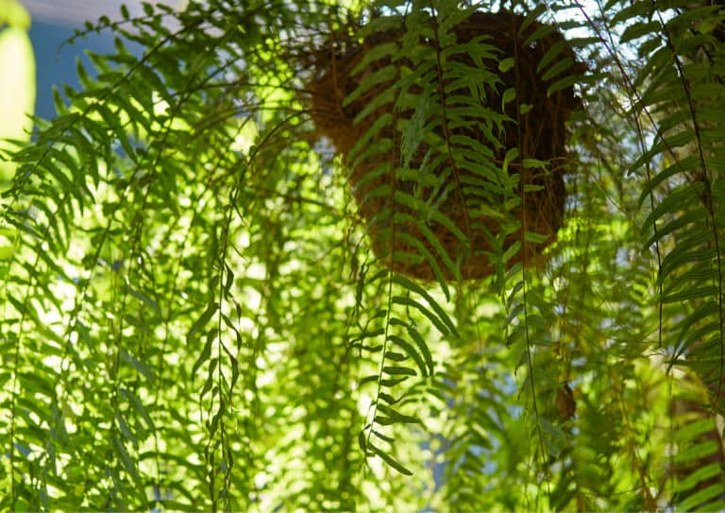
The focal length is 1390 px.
(1) Measured side to side, is the hanging basket larger than 0.1 m?
Options: No | Yes
Solution: Yes
